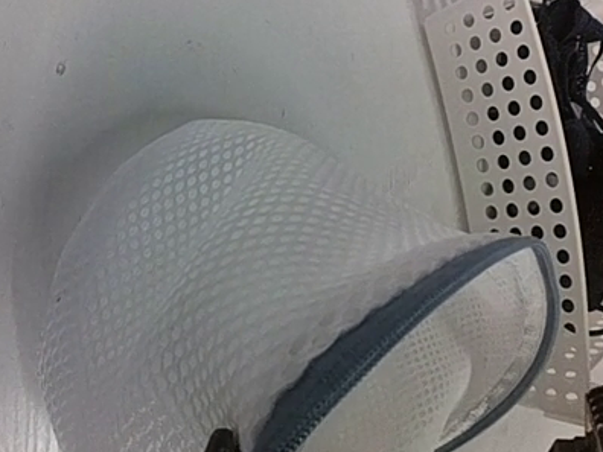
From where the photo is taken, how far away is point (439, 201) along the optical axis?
12.48 inches

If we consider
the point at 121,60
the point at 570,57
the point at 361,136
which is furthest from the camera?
the point at 570,57

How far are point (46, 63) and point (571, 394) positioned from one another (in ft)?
1.082

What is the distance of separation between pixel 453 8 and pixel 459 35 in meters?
0.018

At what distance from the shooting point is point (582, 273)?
0.870 ft

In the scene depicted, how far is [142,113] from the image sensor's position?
208 millimetres

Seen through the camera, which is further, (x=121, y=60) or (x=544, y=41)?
(x=544, y=41)

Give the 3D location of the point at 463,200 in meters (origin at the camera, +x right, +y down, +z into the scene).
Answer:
(0.107, -0.016, 0.332)

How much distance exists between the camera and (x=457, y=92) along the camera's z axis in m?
0.311

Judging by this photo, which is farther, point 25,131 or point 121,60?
point 121,60

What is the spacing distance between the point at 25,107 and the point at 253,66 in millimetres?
111

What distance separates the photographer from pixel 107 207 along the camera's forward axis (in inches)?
7.42

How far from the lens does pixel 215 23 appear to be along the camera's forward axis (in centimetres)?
23.1

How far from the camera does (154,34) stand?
0.698 ft

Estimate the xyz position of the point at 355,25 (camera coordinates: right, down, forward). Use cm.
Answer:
(3.3, -11.6, 28.6)

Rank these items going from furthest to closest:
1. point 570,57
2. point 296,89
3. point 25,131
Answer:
point 570,57
point 296,89
point 25,131

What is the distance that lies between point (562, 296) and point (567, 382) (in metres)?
0.055

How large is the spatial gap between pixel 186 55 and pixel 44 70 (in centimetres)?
6.5

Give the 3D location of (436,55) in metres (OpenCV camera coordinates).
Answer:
(0.089, -0.109, 0.318)

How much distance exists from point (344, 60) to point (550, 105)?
0.390ft

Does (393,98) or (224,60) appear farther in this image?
(393,98)

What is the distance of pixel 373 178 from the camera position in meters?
0.283

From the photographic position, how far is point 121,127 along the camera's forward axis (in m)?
0.202
